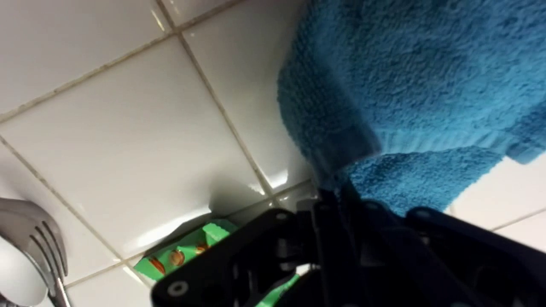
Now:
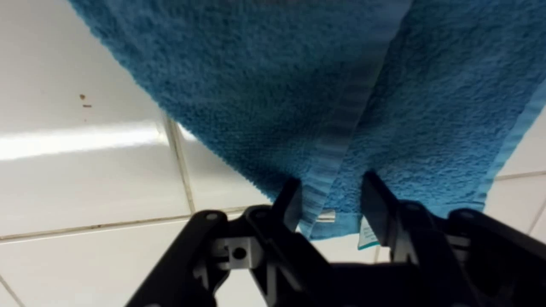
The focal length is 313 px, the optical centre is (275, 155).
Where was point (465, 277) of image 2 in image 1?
on the gripper
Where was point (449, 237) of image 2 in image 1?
on the gripper
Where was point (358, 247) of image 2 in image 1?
out of view
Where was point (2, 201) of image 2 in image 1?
hidden
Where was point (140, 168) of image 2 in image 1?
hidden
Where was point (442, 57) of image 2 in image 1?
out of view
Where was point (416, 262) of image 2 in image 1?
on the gripper
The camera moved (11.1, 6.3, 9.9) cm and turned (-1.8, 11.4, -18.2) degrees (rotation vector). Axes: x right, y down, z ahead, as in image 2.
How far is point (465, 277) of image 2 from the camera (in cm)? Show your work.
In image 1: it moves with the camera, so can't triangulate
Depth ≈ 8.0 cm
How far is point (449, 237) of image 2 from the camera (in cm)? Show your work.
In image 1: it moves with the camera, so can't triangulate
Depth ≈ 9.9 cm
